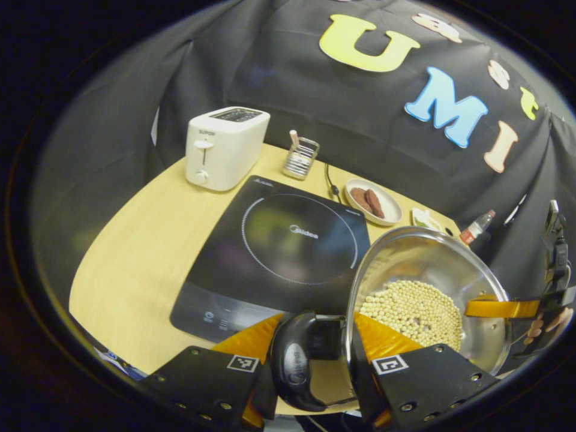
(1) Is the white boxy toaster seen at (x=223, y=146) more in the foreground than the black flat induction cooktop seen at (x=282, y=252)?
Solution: no
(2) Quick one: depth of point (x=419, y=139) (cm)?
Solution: The camera is 58.0 centimetres from point (x=419, y=139).
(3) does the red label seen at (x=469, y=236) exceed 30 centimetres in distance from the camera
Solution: yes
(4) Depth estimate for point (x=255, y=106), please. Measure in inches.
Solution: It's 23.6 inches away.
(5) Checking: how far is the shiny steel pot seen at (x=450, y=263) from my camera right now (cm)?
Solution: Depth: 19.3 centimetres.
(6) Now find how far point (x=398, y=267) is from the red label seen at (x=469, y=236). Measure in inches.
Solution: Estimated: 26.5 inches.
